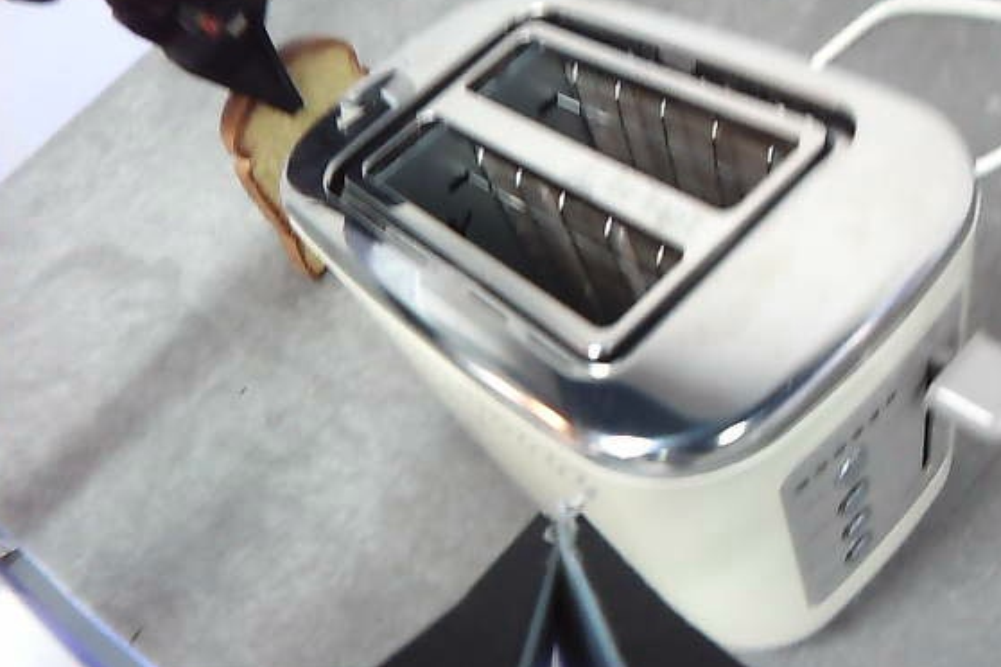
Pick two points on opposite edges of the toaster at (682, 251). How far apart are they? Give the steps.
True size ≈ 28.6 cm
Edges: (450, 15), (928, 503)
Size in the image = √((928 − 450)² + (503 − 15)²) = 683 px
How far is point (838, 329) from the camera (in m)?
0.210
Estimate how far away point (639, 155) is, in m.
0.327
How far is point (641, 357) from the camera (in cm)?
21.9
